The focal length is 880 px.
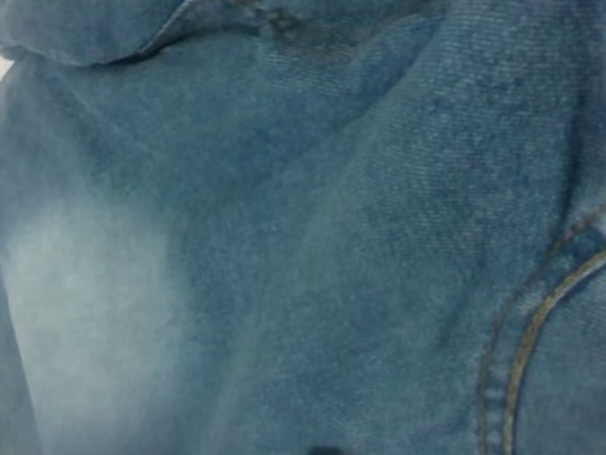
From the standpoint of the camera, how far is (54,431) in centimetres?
42.3

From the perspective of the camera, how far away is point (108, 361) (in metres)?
0.378

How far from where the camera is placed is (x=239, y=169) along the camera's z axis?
301 mm

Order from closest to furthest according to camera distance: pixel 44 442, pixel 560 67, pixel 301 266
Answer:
pixel 560 67 → pixel 301 266 → pixel 44 442

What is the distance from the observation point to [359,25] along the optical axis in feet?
0.836

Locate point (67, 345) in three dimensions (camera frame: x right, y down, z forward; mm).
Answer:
(-109, 55, 404)

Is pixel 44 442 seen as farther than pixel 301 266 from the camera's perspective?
Yes

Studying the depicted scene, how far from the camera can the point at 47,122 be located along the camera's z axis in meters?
0.397

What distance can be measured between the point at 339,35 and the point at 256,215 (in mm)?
68

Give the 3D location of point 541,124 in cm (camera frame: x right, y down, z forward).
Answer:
(5.4, -2.3, 20.9)

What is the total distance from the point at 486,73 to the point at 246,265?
0.384 ft

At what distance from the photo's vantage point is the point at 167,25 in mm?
313

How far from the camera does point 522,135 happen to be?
212 mm

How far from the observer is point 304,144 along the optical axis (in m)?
0.275

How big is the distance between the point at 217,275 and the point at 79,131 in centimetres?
10.7

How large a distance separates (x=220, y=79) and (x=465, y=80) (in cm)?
10.6

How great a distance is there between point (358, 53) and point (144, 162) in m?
0.120

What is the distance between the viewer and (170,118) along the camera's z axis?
32.7 centimetres

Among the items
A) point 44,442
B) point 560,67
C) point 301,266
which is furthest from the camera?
point 44,442

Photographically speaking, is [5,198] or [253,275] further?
[5,198]

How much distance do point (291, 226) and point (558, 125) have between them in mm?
101

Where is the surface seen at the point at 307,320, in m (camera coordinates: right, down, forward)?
(0.001, 0.029, 0.276)

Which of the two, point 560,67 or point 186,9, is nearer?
point 560,67
